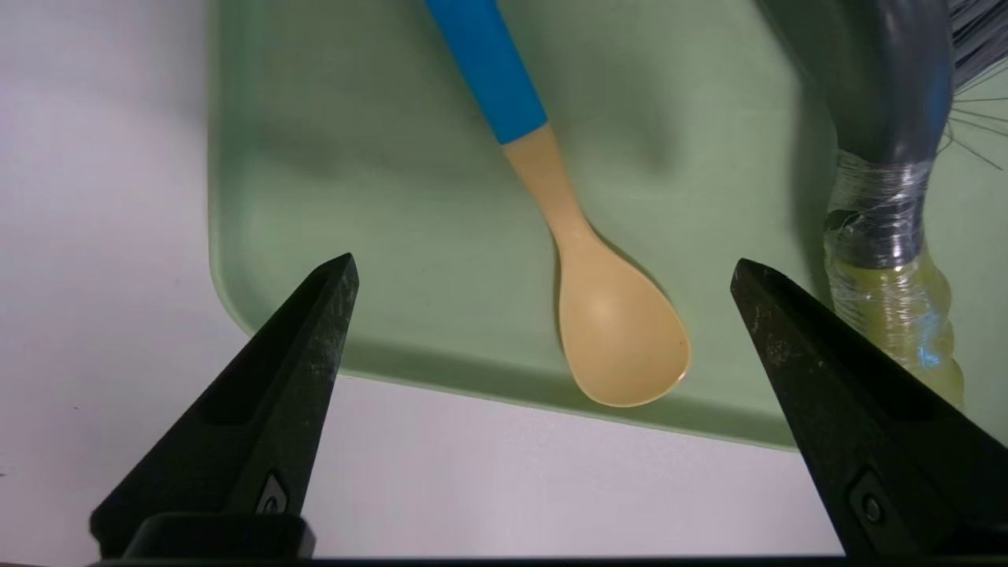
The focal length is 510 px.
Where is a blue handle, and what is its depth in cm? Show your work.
Position in the image: (470, 22)
Opposite edges: (462, 74), (514, 47)
Apparent size = √((514 - 462)² + (74 - 47)²) = 59 px
Actual size ≈ 1.4 cm
Distance = focal length × actual size / apparent size = 510 × 1.4 / 59 = 12.1 cm
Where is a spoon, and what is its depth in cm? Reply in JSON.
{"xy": [624, 339], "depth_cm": 17.5}
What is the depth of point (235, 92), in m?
0.135
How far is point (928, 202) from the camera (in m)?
0.161
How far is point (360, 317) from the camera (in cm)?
17.2
